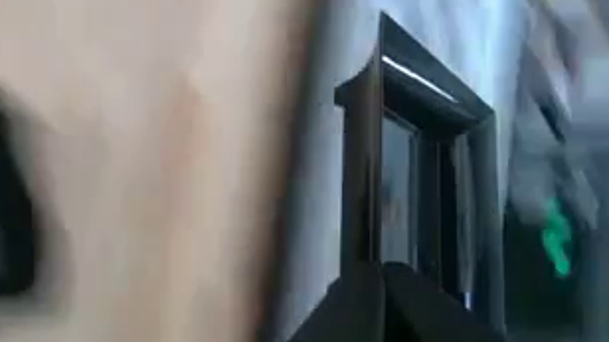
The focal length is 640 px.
Is the surface at [111, 117] nearer than 30 in to the camera or not? (Y/N) Y.
Which one is closer up, the surface at [68, 105] or the surface at [200, 295]? Tell me briefly. It's the surface at [68, 105].
In terms of distance to the camera, which is greater: the surface at [89, 28] or the surface at [532, 137]? Tell me briefly. The more distant is the surface at [532, 137].
From the camera, how far is the surface at [528, 232]? Tell me briefly. Depth: 106.2 in.
The surface at [532, 190] — depth? Tell me briefly. Close to 117.0 in.
Between the surface at [89, 28] and the surface at [200, 295], how far is it? Tell me briefly. Close to 6.7 in.
In three-dimensional space, how far apart are the surface at [532, 190] and the surface at [68, 105]? Tell me briefly. 114.3 in
